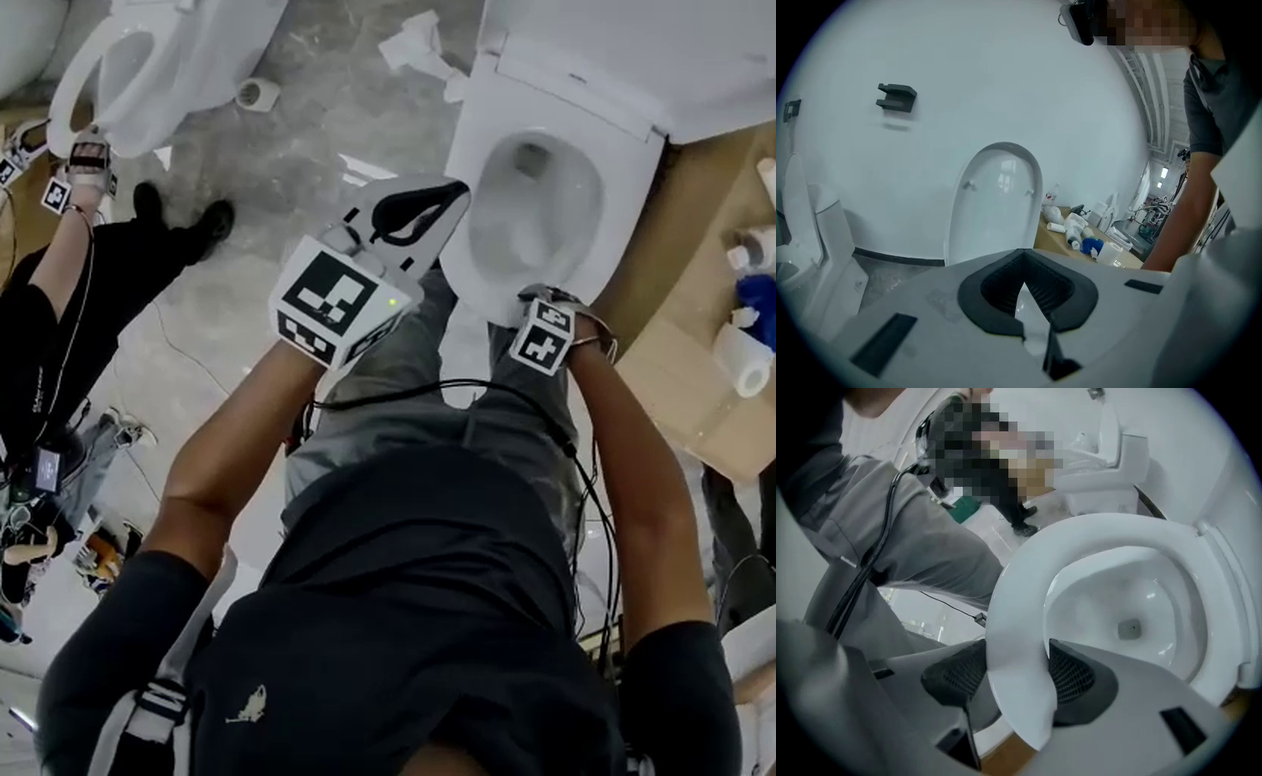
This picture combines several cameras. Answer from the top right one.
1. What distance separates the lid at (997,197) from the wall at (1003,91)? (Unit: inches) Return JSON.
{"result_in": 20.7}
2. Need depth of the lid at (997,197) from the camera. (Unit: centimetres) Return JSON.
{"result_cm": 41.6}
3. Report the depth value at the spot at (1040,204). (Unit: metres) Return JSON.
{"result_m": 0.497}
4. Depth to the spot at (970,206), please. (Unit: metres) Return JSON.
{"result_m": 0.364}
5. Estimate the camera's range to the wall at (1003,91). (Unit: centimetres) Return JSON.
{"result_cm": 45.4}
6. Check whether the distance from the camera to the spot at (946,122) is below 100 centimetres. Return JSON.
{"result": true}
